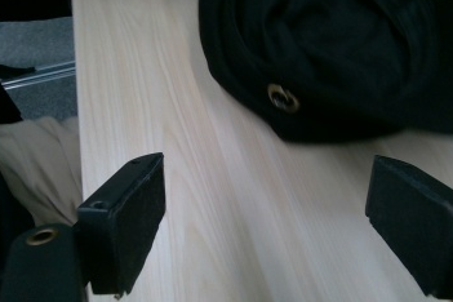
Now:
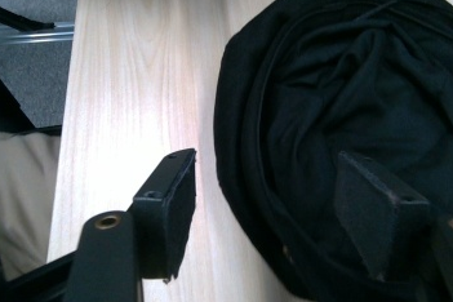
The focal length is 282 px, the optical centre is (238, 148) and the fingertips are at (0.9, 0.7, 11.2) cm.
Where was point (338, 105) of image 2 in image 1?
[292, 3]
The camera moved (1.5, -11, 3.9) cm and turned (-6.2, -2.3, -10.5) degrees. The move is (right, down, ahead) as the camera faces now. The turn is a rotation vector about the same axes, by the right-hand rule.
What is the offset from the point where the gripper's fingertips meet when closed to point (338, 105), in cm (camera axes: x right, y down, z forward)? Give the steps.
Same point in image 1: (292, 3)
Lens distortion: small
With the camera's turn undone = (292, 3) rotated by (6.2, 2.3, 10.5) degrees = (338, -25)
Disparity in y = -25 − 105 = -130 px
Pixels from centre = -25 − 148 = -173 px
Depth = (focal length × move down − pixels from centre × move ahead) ÷ disparity = (282 × (-11) − (-173) × 3.9) ÷ (-130) = (-3102 − (-674.7)) ÷ (-130) = -2427.3 ÷ (-130) = 18.7 cm
Right of the camera = (x − centre x) × depth ÷ focal length = (338 − 238) × 18.7 ÷ 282 = 6.6 cm
Down from the camera = (y − centre y) × depth ÷ focal length = (105 − 148) × 18.7 ÷ 282 = -2.9 cm
From the fingertips = (right, down, depth) − fingertips = (6.6, -2.9, 18.7) − (0.9, 0.7, 11.2) = (5.7, -3.6, 7.5) cm
Is that point where the fingertips would close? no
